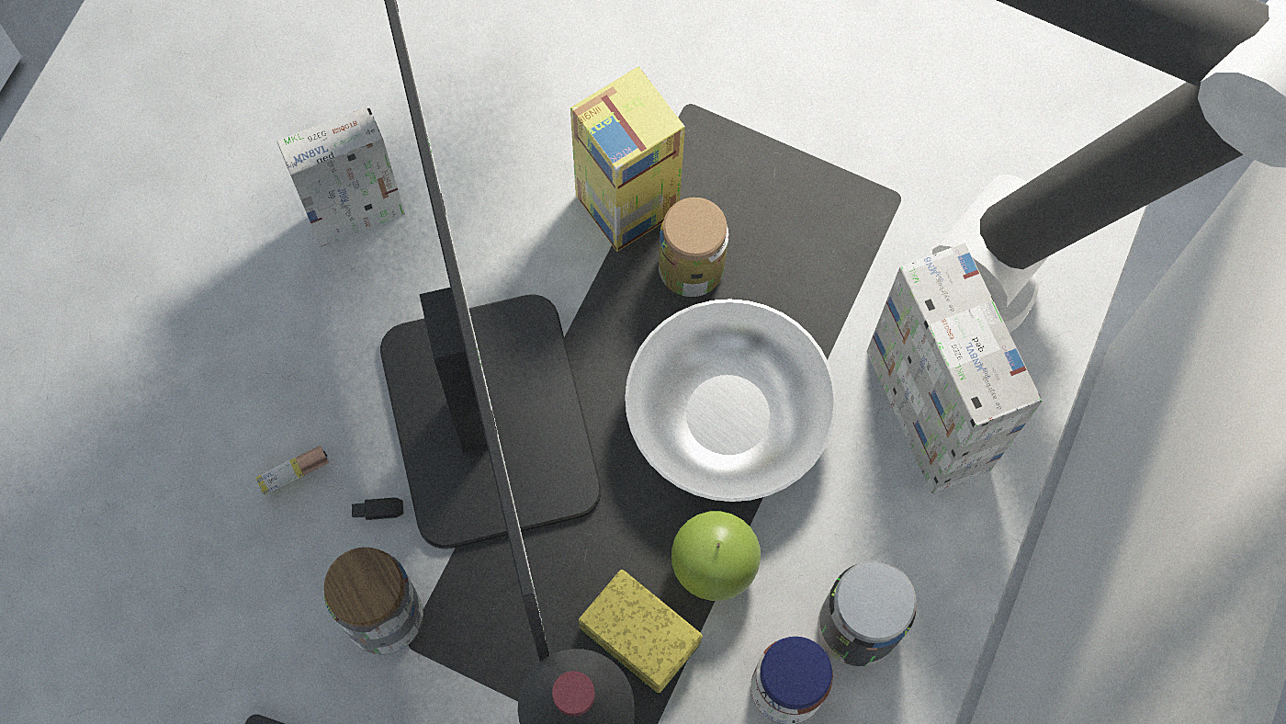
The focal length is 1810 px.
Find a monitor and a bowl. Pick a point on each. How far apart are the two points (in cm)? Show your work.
Monitor: at (516, 394), depth: about 167.2 cm
Bowl: at (730, 400), depth: about 167.8 cm
Offset in the image plane: about 19.8 cm
Depth offset = 167.8 - 167.2 = 0.6 cm
Total distance = sqrt(offset in the image plane^2 + depth offset^2) = sqrt(19.8^2 + 0.6^2) = 19.8 cm
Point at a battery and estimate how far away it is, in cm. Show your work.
Location: (292, 469)
Edges: (259, 486), (326, 453)
Span in the image = sqrt((326 - 259)^2 + (486 - 453)^2) = 75 px
Real span: about 6.6 cm
Depth = focal length * real span / span in the image = 1810 * 6.6 / 75 = 159.3 cm
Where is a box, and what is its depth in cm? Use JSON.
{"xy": [626, 157], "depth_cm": 155.2}
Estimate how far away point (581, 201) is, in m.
1.737
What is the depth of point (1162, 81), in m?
1.792
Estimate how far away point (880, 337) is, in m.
1.632
